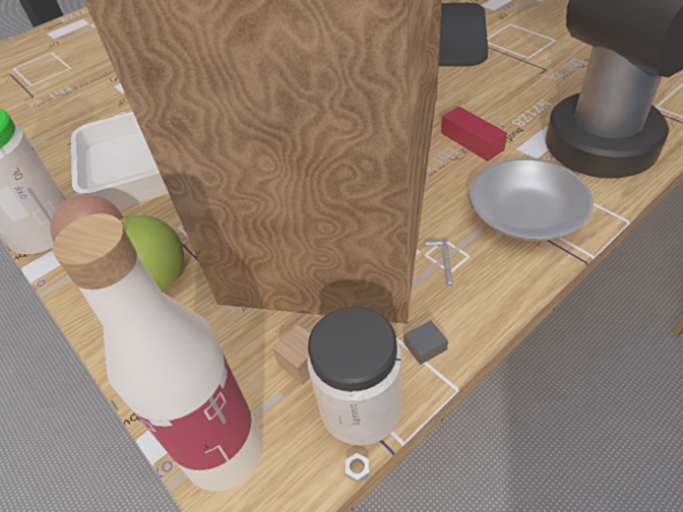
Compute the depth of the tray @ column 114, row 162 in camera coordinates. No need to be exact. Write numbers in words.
sixty-five centimetres
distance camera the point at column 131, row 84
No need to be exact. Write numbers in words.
thirty-three centimetres
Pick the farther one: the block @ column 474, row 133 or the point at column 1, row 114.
the block @ column 474, row 133
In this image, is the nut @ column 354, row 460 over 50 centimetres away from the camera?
no
